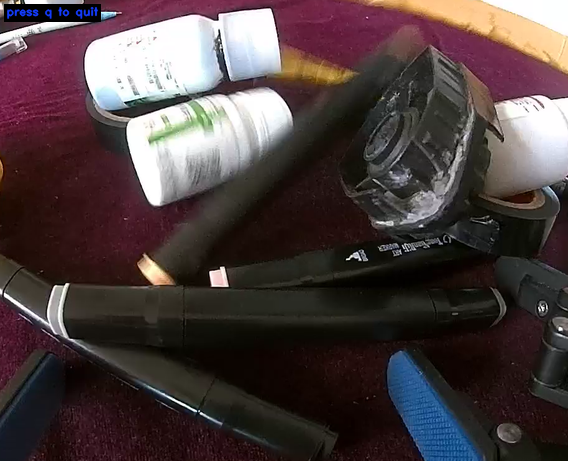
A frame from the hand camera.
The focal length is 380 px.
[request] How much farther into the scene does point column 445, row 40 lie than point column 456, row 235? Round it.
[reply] 6 inches
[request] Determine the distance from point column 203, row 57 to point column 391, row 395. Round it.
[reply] 5 inches
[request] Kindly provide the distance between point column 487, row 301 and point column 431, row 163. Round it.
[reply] 2 inches
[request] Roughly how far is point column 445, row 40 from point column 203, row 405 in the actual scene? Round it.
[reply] 12 inches
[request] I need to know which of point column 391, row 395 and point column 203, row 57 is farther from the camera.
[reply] point column 203, row 57
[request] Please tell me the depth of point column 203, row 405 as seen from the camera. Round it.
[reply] 3 inches
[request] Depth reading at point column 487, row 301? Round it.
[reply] 5 inches
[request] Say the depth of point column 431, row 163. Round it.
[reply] 4 inches
